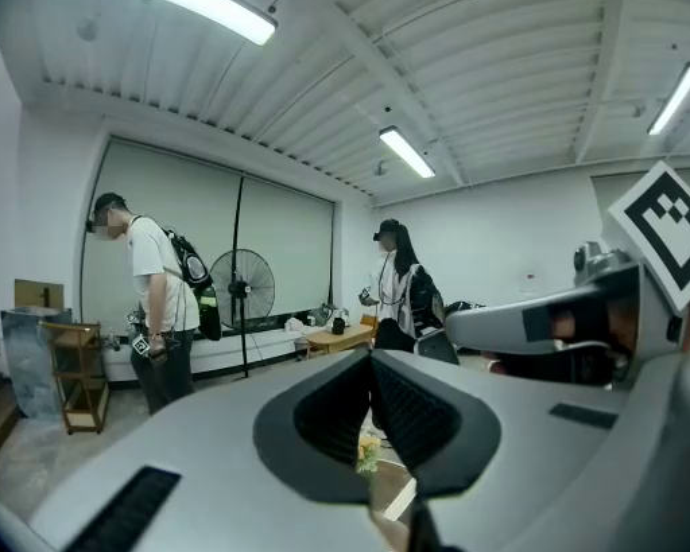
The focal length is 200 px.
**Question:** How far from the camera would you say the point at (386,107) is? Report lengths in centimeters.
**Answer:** About 162.7 cm

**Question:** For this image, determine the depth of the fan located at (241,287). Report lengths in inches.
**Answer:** About 73.8 in

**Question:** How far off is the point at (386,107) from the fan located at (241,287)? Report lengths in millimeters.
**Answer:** About 2317 mm

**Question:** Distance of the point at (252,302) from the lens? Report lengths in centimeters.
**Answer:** About 197.8 cm

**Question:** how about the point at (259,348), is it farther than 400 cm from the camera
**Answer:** No

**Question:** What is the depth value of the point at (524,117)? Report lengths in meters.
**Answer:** About 1.322 m

